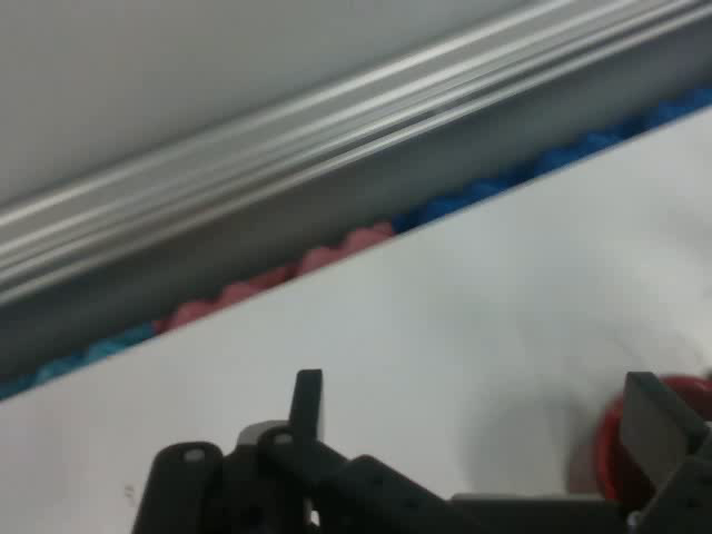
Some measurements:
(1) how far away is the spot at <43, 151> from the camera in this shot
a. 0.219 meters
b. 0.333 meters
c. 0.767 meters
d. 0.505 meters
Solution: d
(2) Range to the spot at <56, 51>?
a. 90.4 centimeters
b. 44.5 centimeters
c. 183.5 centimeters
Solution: b
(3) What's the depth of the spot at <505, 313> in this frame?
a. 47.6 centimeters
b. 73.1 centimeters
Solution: a
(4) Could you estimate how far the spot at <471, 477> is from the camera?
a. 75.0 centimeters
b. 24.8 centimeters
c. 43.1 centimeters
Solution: c
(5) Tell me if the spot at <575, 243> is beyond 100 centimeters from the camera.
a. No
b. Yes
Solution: a
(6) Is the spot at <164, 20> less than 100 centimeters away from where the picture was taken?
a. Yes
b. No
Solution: a
